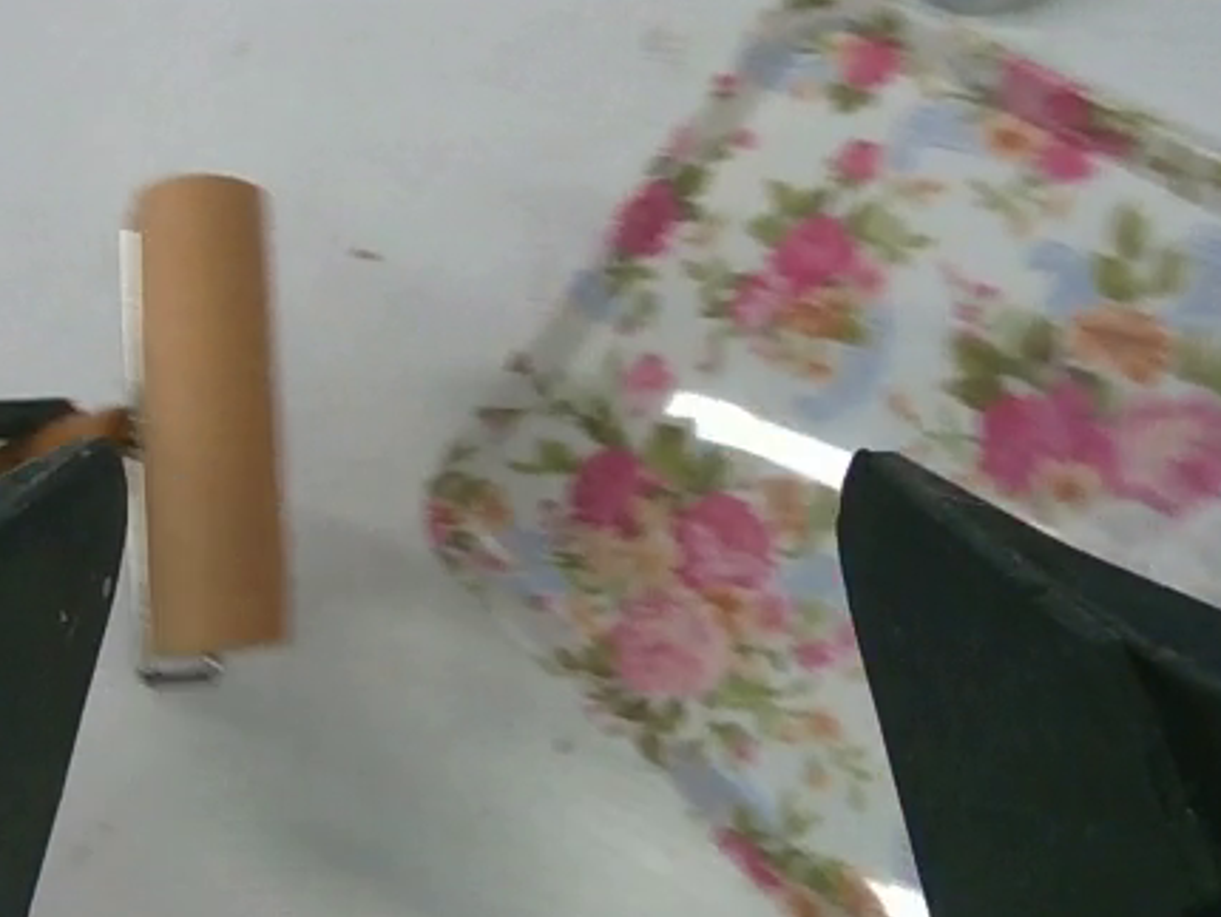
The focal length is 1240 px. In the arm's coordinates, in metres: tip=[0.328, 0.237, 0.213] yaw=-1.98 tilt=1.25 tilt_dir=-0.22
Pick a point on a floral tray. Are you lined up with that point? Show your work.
Floral tray: pixel (944, 265)
Spot straight below the gripper: (892, 614)
Offset right in the image: about 0.024 m
Offset up in the image: about 0.093 m
Image right, in the arm's axes = (cos(yaw), sin(yaw)) = (cos(-1.98), sin(-1.98)) = (-0.398, -0.917)
Image up, in the arm's axes = (-sin(yaw), cos(yaw)) = (0.917, -0.398)
Move = offset right * image right + offset up * image up = 0.024 * (-0.398, -0.917) + 0.093 * (0.917, -0.398) = (0.076, -0.059) m
Goal = tip + move = (0.328, 0.237) + (0.076, -0.059) = (0.404, 0.178) m
Length of the move = sqrt(0.076^2 + (-0.059)^2) = 0.096 m
Lined up (within 0.02 m)? 0.096 >= 0.02, so no
